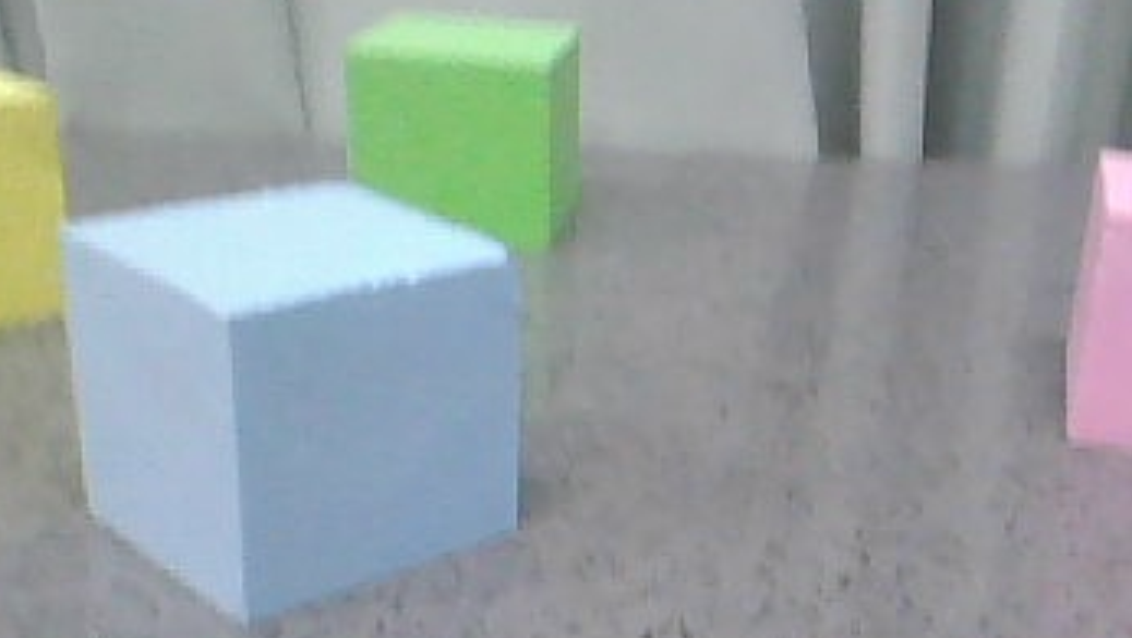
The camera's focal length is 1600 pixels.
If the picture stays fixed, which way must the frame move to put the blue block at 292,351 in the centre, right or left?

Left

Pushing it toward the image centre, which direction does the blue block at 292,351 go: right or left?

Right

